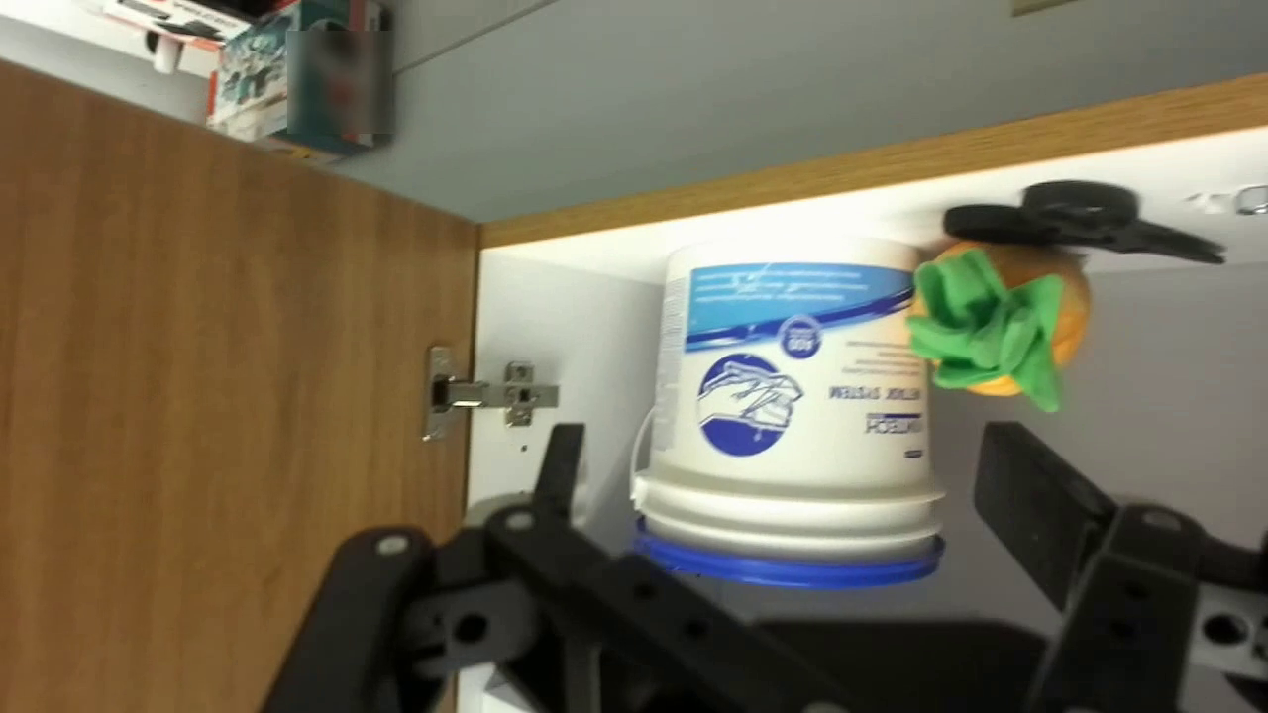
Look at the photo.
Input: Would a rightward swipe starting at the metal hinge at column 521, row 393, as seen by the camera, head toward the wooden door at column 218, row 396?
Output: No
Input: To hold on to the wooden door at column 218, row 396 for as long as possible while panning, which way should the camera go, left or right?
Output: Left
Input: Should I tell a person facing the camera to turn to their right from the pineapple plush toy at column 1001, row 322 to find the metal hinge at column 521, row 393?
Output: Yes
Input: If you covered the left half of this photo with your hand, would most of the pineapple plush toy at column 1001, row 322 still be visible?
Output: Yes
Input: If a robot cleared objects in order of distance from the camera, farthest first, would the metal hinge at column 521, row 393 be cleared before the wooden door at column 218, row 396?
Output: Yes
